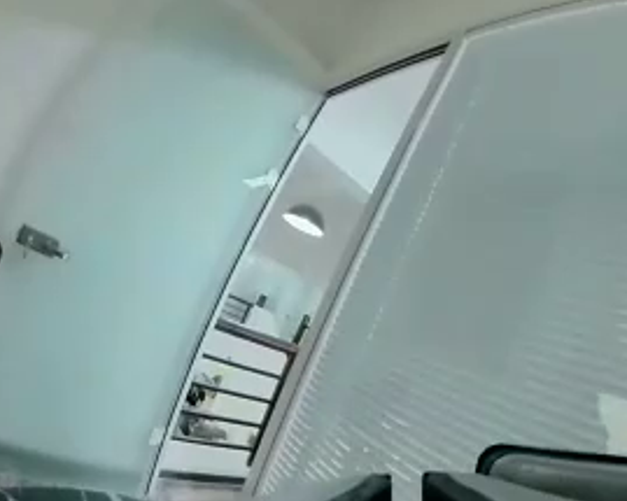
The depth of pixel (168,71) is 1660 millimetres.
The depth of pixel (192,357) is 1804 millimetres.
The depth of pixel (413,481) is 563 millimetres.
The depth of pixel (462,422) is 552 millimetres.
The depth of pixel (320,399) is 877 millimetres.
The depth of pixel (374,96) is 1837 millimetres.
